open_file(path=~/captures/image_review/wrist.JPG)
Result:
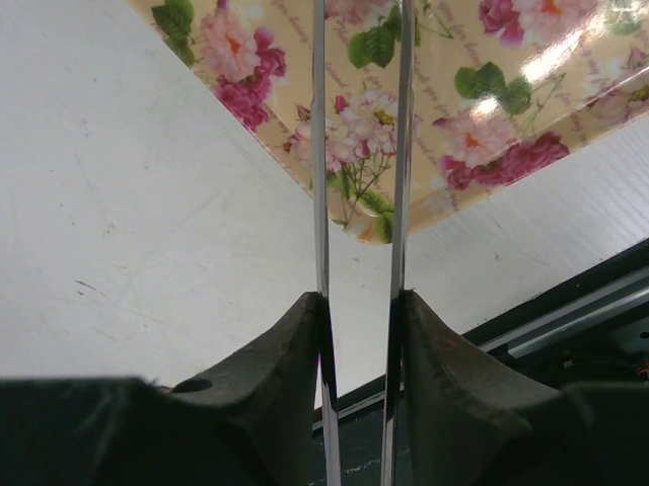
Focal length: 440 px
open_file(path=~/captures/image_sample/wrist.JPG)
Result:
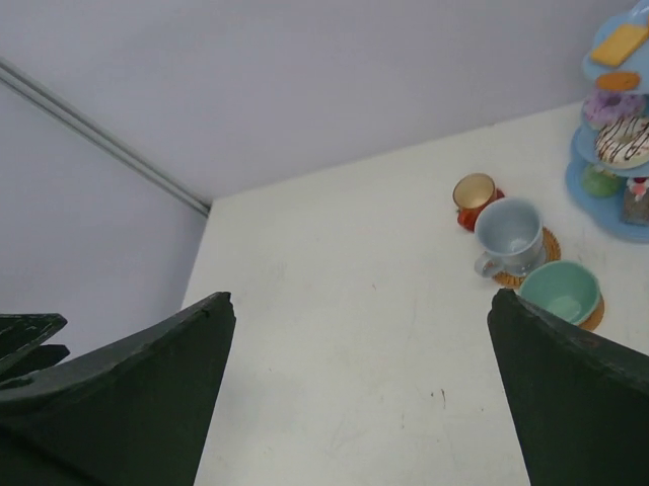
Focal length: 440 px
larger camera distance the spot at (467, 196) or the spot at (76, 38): The spot at (76, 38)
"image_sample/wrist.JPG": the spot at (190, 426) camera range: 115 mm
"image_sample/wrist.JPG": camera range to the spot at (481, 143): 745 mm
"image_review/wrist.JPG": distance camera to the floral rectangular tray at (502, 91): 194 mm
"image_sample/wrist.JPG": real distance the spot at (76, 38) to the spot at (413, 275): 673 mm
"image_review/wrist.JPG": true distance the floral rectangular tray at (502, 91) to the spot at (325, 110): 86 mm
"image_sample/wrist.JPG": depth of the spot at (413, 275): 702 mm
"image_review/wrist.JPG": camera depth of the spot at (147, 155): 283 mm
